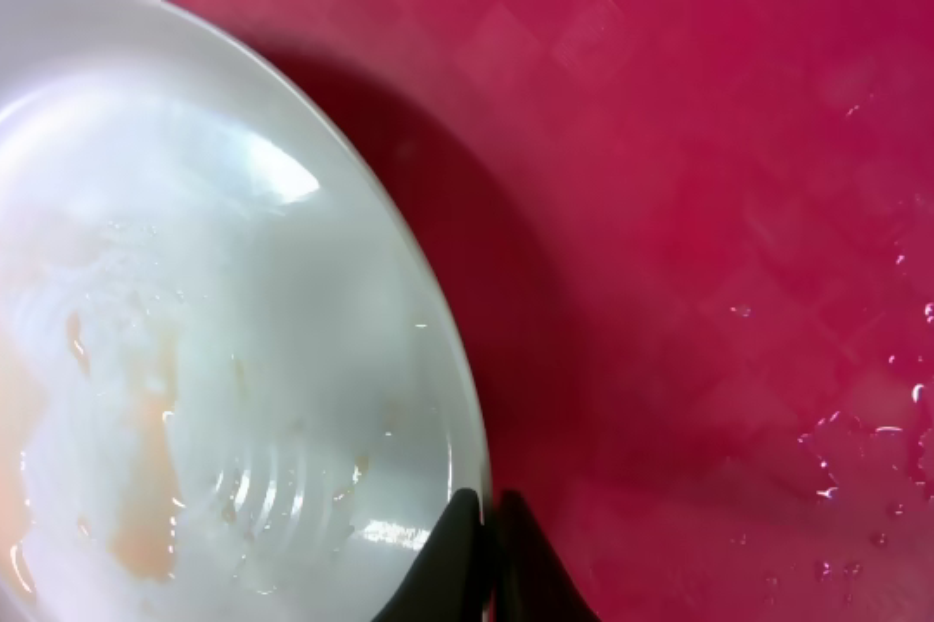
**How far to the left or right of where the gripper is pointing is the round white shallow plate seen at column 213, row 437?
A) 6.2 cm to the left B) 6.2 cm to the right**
A) 6.2 cm to the left

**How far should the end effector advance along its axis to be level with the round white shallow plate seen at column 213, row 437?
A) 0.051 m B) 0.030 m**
B) 0.030 m

